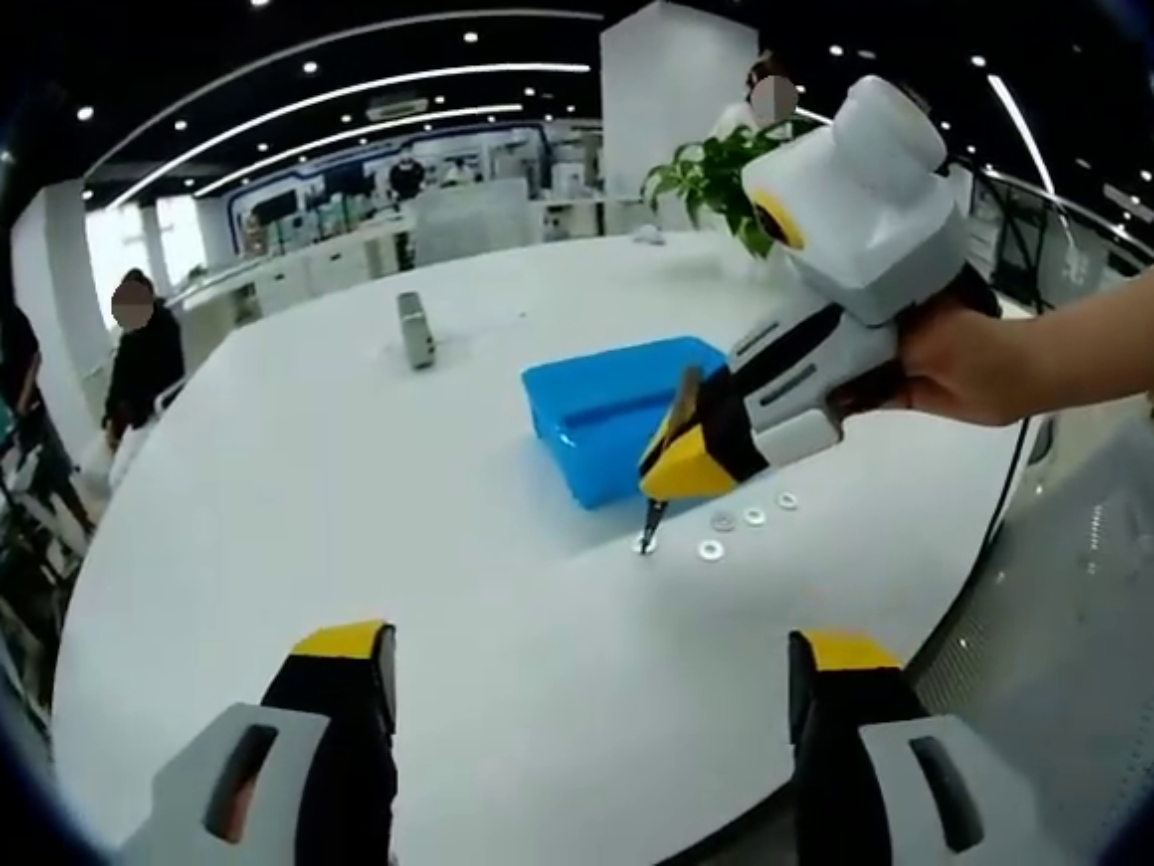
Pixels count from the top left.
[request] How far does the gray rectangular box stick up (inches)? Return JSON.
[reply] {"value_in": 2.7}
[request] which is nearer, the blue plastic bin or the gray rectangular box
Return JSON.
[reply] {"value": "blue plastic bin"}
